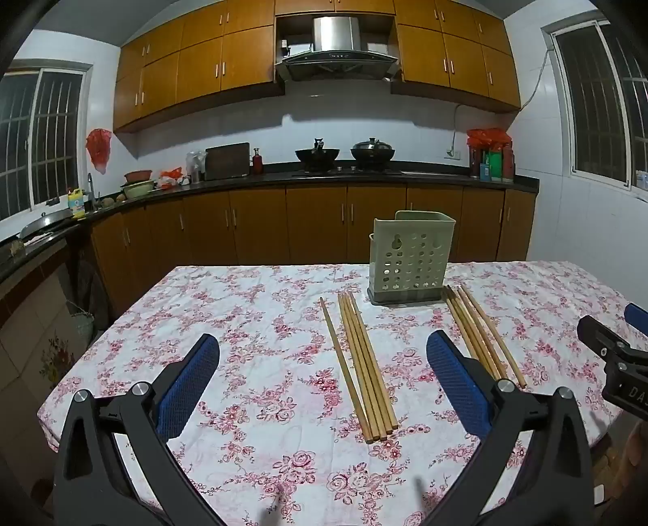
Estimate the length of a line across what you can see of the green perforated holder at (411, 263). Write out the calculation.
Real span ≈ 15.9 cm
Opposite edges: (408, 302), (414, 210)
Apparent span = √((414 - 408)² + (302 - 210)²) = 92 px
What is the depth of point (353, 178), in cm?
146.7
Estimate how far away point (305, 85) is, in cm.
172.0
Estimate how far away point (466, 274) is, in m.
0.503
